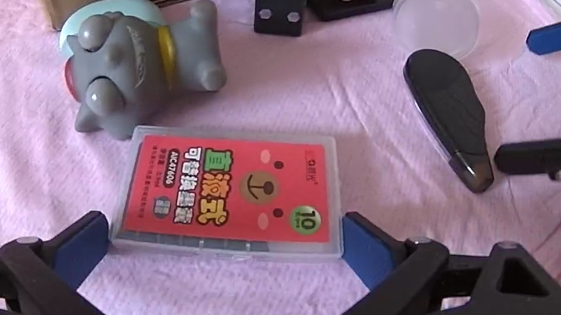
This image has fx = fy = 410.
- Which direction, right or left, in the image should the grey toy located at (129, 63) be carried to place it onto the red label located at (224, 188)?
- Right.
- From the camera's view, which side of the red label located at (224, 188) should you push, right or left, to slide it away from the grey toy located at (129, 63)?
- Left.
